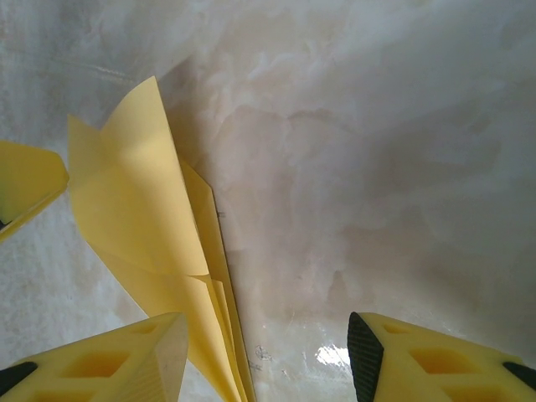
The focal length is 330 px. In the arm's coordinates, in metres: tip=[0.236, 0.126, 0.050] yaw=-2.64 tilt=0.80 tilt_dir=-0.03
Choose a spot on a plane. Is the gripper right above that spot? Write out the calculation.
Plane: at (143, 218)
Where the gripper would land: (342, 290)
Offset right in the image ~ -0.108 m
Offset up in the image ~ 0.022 m
Image right, in the arm's axes = (cos(yaw), sin(yaw)) = (cos(-2.64), sin(-2.64)) = (-0.877, -0.481)
Image up, in the arm's axes = (-sin(yaw), cos(yaw)) = (0.481, -0.877)
Move = offset right * image right + offset up * image up = -0.108 * (-0.877, -0.481) + 0.022 * (0.481, -0.877) = (0.105, 0.033) m
Goal = tip + move = (0.236, 0.126) + (0.105, 0.033) = (0.341, 0.159) m
Distance to move = sqrt(0.105**2 + 0.033**2) = 0.110 m
Lined up (within 0.02 m)? 0.110 >= 0.02, so no
